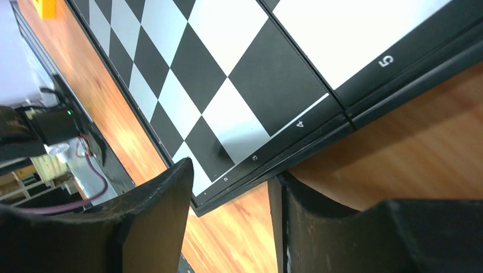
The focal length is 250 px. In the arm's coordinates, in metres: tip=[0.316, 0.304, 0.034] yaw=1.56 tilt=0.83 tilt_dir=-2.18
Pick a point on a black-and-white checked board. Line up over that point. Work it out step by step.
Black-and-white checked board: at (232, 96)
Where the gripper would land: (229, 164)
Gap right in the picture ≈ 0.006 m
Gap up in the picture ≈ 0.043 m
Picture right, in the arm's axes = (cos(yaw), sin(yaw)) = (cos(1.56), sin(1.56)) = (0.011, 1.000)
Picture up, in the arm's axes = (-sin(yaw), cos(yaw)) = (-1.000, 0.011)
Move = gap right × picture right + gap up × picture up = 0.006 × (0.011, 1.000) + 0.043 × (-1.000, 0.011) = (-0.043, 0.006) m
Goal = tip + move = (0.316, 0.304) + (-0.043, 0.006) = (0.273, 0.310) m
Distance to move = √((-0.043)² + 0.006²) = 0.043 m
Lined up before the move (within 0.02 m)? 0.043 ≥ 0.02, so no
